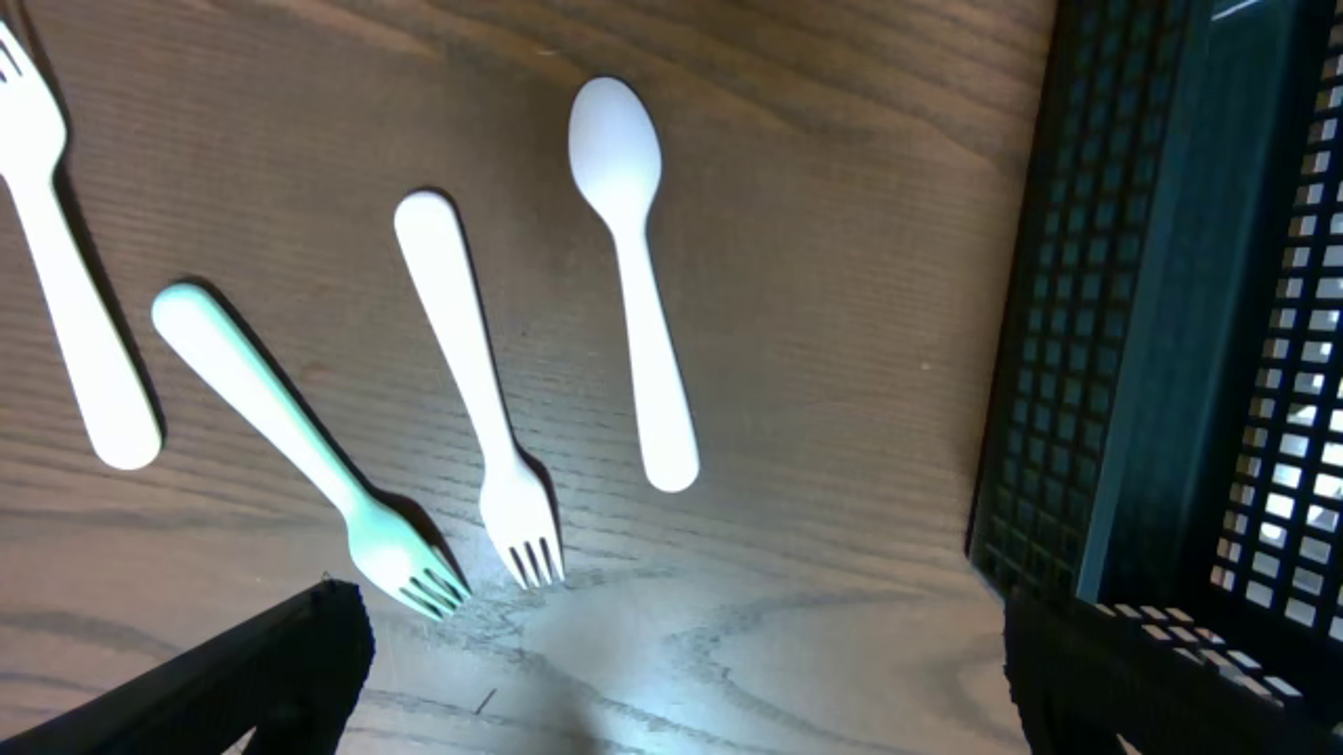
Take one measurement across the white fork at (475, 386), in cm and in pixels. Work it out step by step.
Physical size ≈ 16.1 cm
Edges: (413, 193), (540, 584)
Size in pixels = sqrt((540 - 413)^2 + (584 - 193)^2) = 411 px
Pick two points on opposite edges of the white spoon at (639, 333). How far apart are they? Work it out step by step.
Physical size ≈ 16.1 cm
Edges: (603, 77), (662, 488)
Size in pixels = sqrt((662 - 603)^2 + (488 - 77)^2) = 415 px
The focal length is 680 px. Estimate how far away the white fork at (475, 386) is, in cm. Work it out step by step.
Distance from the camera = focal length * physical size / size in pixels = 680 * 16.1 / 411 = 26.6 cm
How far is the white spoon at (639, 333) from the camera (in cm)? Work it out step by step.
Distance from the camera = focal length * physical size / size in pixels = 680 * 16.1 / 415 = 26.4 cm
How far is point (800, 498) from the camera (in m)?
0.287
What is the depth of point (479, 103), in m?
0.252
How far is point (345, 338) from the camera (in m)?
0.258
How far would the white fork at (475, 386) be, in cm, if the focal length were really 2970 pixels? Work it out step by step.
Distance from the camera = focal length * physical size / size in pixels = 2970 * 16.1 / 411 = 116.3 cm
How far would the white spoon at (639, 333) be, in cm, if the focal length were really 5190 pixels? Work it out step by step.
Distance from the camera = focal length * physical size / size in pixels = 5190 * 16.1 / 415 = 201.3 cm
